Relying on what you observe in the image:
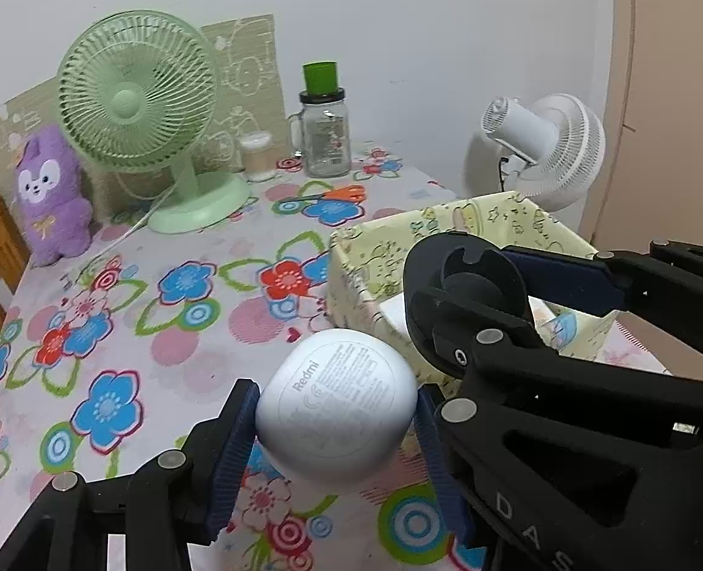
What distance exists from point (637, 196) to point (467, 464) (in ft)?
4.266

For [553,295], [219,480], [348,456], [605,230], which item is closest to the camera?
[219,480]

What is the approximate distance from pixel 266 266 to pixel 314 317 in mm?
105

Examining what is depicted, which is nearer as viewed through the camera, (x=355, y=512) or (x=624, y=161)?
(x=355, y=512)

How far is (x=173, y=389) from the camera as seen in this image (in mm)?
298

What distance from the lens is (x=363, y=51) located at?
2.035 feet

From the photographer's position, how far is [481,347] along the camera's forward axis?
8.6cm

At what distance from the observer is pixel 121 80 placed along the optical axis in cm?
31.4

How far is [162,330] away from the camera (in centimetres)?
35.4

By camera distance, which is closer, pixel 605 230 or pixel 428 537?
pixel 428 537

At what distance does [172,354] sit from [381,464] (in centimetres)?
29.4

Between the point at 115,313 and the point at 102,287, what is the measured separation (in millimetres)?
75

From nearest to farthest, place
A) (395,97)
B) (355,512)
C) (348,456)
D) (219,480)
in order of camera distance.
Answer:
(219,480), (348,456), (355,512), (395,97)

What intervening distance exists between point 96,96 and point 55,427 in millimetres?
360

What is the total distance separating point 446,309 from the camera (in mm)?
116

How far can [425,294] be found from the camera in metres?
0.125

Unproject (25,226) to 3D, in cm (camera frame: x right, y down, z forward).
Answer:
(-52.9, -9.9, 43.5)

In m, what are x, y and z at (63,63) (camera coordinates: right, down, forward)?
(-0.335, -0.267, 0.283)

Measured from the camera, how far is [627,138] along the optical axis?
2.931 ft

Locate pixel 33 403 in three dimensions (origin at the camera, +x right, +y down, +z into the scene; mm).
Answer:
(-337, 125, 278)

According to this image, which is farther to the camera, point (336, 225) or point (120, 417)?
point (336, 225)

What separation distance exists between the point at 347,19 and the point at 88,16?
459mm

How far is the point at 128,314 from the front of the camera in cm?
37.5
